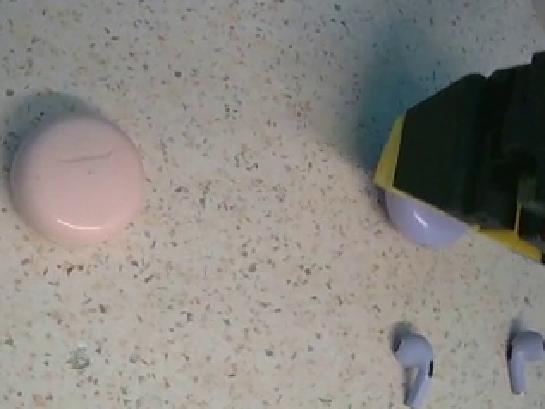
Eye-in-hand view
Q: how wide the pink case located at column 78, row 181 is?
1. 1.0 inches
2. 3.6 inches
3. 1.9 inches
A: 3
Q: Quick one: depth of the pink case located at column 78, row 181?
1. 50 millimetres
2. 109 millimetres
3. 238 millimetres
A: 3
